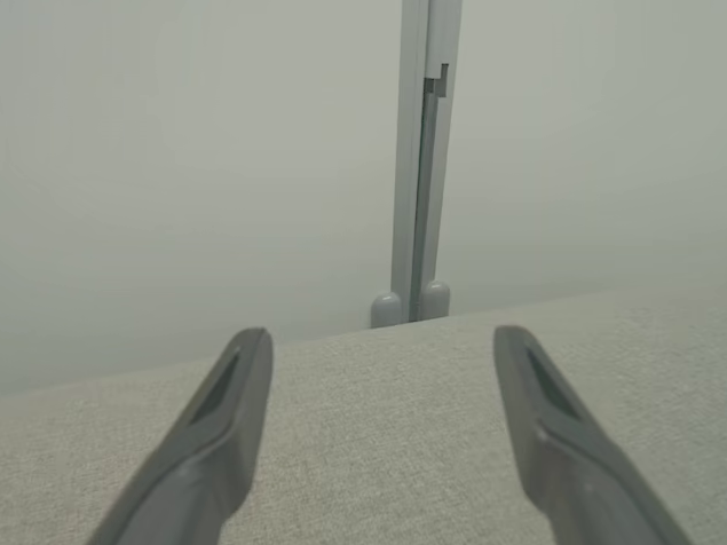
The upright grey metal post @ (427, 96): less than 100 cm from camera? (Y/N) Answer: Y
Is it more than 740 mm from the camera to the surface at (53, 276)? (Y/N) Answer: N
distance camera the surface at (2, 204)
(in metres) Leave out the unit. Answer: 0.500
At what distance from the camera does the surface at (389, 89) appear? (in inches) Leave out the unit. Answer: 22.9
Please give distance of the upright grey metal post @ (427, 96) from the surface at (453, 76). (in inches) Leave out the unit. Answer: 1.4
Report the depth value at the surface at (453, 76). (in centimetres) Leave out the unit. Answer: 60.7
